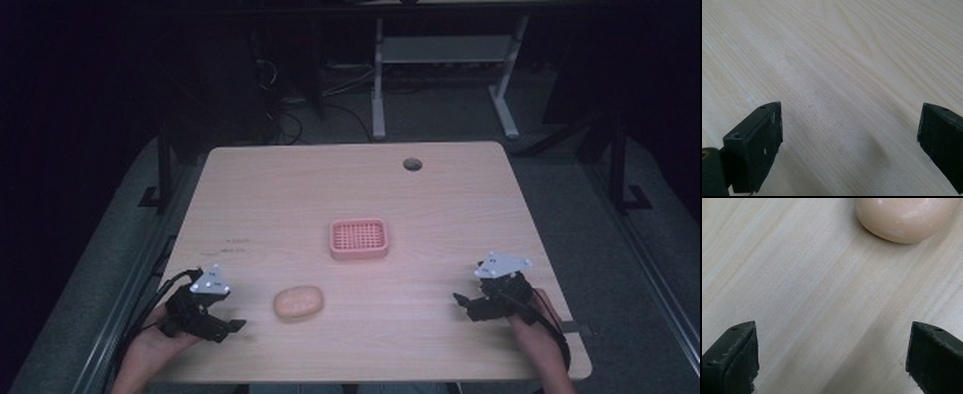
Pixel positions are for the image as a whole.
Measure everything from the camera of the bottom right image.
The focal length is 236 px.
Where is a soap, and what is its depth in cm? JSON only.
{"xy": [905, 214], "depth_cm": 12.0}
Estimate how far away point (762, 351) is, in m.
0.134
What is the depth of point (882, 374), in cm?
12.7
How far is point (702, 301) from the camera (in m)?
0.141
